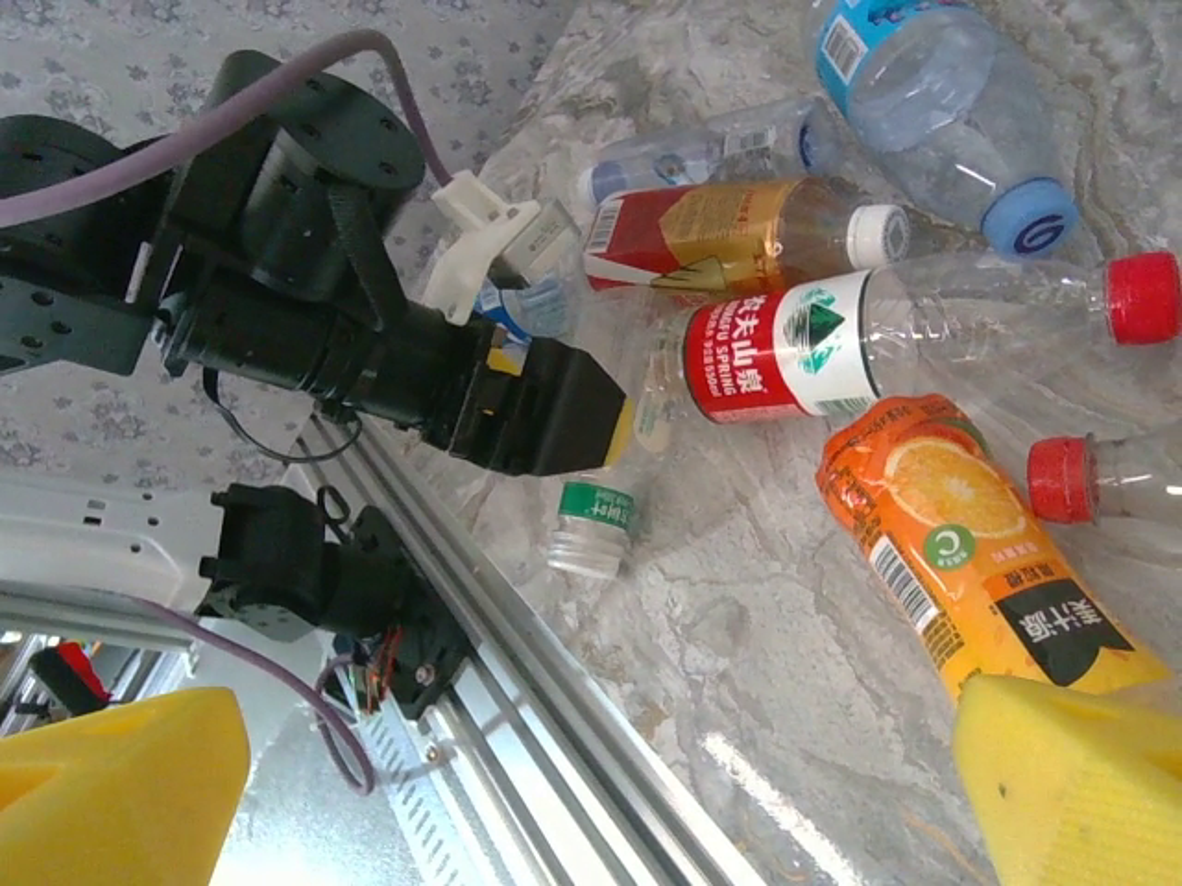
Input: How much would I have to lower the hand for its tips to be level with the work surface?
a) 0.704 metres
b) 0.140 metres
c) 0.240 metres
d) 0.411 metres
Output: c)
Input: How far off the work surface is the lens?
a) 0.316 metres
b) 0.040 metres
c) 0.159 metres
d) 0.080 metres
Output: a)
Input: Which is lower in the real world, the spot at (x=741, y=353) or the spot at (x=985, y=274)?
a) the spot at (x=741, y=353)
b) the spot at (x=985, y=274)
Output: b)
